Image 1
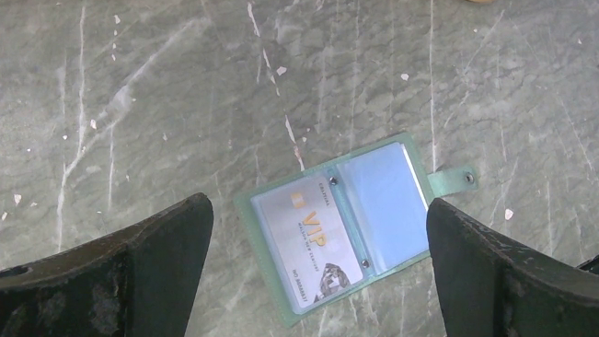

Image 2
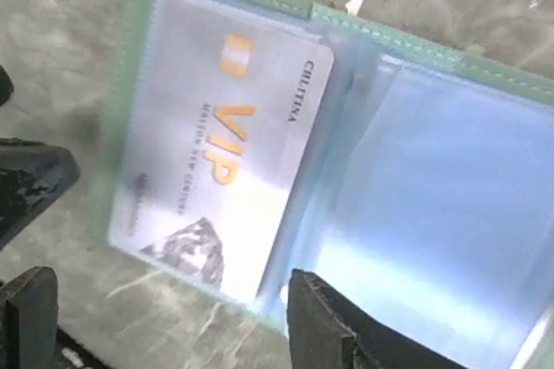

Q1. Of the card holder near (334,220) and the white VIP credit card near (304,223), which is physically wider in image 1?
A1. the card holder

